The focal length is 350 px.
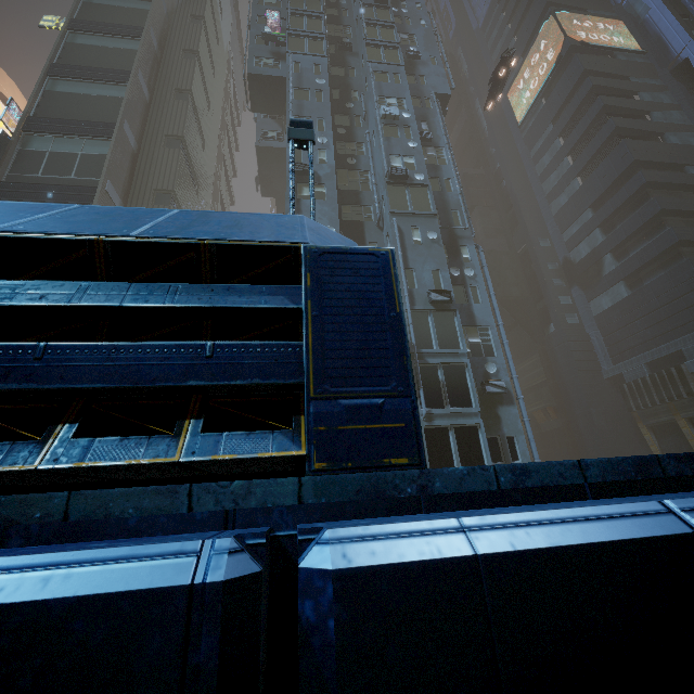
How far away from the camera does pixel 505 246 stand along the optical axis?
3853cm

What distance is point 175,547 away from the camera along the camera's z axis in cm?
96

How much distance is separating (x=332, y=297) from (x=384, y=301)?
0.88ft

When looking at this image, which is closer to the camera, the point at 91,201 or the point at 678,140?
the point at 91,201

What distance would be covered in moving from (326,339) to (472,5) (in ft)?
246

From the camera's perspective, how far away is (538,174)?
38.8m

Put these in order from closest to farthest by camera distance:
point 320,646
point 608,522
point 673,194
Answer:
point 320,646, point 608,522, point 673,194

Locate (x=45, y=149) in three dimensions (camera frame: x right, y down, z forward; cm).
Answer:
(-1976, -1295, 2270)

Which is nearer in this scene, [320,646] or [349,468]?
[320,646]

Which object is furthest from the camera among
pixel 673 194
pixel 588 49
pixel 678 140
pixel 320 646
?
pixel 588 49

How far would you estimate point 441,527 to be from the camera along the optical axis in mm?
1058

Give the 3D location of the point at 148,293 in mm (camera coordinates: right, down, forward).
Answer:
(-964, -260, 1682)

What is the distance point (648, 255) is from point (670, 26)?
1026 inches

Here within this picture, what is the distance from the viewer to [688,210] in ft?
85.4

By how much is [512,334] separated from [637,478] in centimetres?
3807

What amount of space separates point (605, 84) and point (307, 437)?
150ft

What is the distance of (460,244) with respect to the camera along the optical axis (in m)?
22.3

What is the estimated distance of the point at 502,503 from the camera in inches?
57.4

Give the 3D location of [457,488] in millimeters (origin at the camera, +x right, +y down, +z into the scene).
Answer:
(462, 595, 1458)

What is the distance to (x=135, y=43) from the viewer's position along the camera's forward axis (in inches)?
1110

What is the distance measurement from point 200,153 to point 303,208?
2075 cm

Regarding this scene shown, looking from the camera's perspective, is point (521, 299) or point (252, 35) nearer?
point (252, 35)

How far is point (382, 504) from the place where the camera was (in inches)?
54.9
